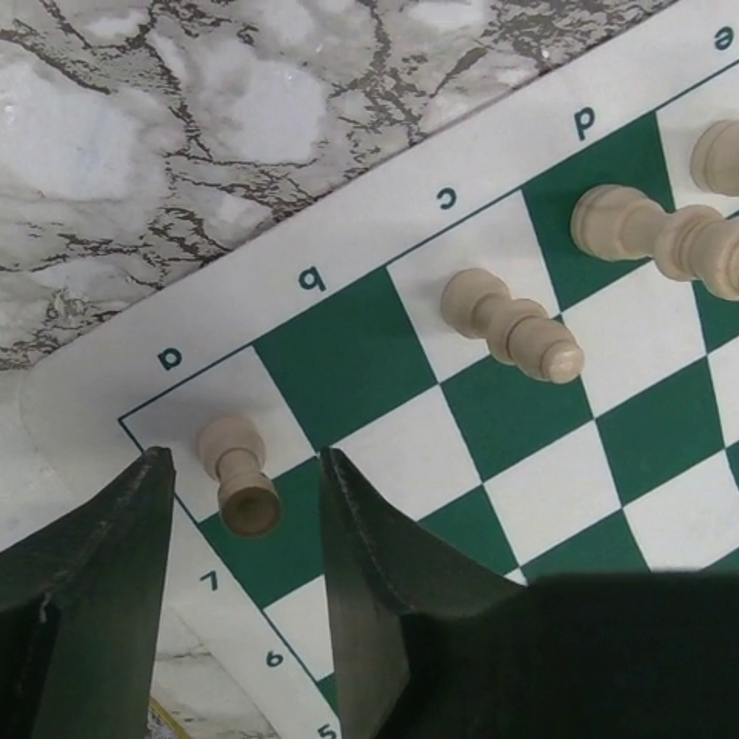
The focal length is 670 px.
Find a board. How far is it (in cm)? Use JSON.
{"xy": [721, 454], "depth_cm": 20.6}
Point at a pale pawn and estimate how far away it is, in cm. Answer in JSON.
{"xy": [531, 342], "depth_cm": 13.5}
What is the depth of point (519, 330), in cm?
14.0
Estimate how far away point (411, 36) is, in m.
0.141
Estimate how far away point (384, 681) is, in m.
0.062
